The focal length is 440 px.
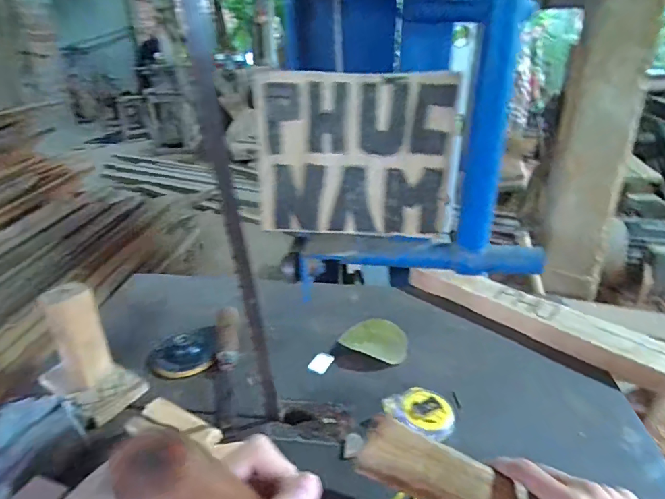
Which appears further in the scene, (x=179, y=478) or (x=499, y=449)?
(x=499, y=449)

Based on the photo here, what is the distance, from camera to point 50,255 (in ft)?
5.056

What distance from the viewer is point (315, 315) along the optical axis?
0.716 metres

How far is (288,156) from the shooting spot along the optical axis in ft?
1.340

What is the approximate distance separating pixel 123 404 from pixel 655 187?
6.250 ft

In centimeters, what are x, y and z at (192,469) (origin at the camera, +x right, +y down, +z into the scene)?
(-4.8, 7.6, 15.2)

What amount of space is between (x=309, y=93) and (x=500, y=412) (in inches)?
17.39

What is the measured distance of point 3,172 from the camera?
1512 millimetres

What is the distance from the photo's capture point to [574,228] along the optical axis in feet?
3.904

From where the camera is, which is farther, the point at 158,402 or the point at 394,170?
the point at 158,402

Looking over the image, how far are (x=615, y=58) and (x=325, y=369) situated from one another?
94.6 centimetres

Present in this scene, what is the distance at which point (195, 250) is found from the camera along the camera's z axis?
230.2cm

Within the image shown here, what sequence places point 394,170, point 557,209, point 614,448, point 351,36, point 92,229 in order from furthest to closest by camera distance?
point 92,229
point 557,209
point 351,36
point 614,448
point 394,170

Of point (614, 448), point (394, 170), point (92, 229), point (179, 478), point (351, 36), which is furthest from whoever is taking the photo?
point (92, 229)

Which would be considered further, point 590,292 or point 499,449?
point 590,292

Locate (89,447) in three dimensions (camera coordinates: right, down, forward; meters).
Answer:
(-0.275, 0.224, 0.495)

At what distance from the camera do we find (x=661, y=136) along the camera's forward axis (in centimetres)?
172.1

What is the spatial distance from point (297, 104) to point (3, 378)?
4.669 ft

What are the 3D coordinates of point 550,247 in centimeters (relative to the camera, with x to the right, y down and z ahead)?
(63.6, -0.7, 128.1)

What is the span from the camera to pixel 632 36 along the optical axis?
954 mm

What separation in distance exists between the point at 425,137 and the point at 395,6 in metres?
0.537

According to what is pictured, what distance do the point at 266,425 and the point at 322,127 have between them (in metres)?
0.354

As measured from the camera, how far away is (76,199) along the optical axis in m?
1.625
